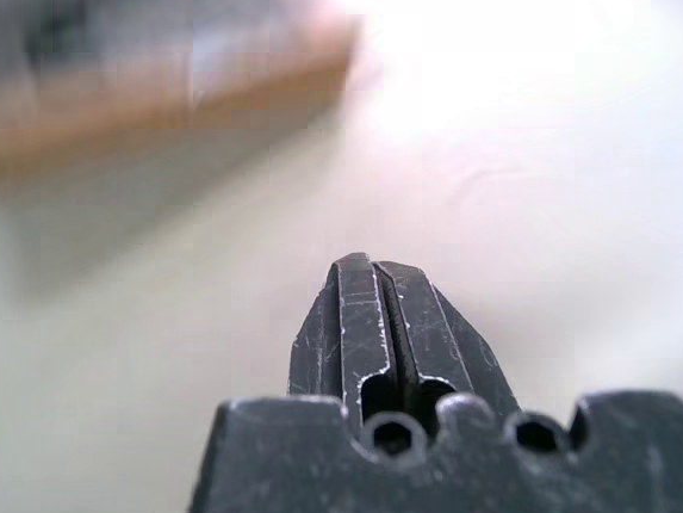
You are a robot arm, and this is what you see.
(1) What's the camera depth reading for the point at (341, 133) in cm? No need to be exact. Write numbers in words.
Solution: Fifteen centimetres.
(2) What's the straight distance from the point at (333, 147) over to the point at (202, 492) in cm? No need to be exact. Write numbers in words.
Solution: Twelve centimetres.
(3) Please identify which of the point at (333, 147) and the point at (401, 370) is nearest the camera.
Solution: The point at (401, 370).
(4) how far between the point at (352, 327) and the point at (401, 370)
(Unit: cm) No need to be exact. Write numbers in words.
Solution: One centimetre.
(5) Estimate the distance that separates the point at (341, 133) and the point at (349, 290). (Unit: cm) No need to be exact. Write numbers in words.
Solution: Eight centimetres.
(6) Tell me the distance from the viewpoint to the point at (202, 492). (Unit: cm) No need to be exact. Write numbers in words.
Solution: Four centimetres.
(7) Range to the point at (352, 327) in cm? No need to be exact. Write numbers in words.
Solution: Seven centimetres.
